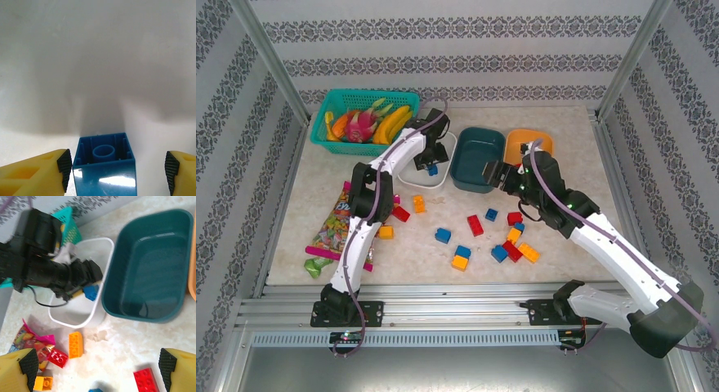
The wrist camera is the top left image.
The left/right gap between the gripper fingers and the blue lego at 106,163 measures 0.6 cm to the left.
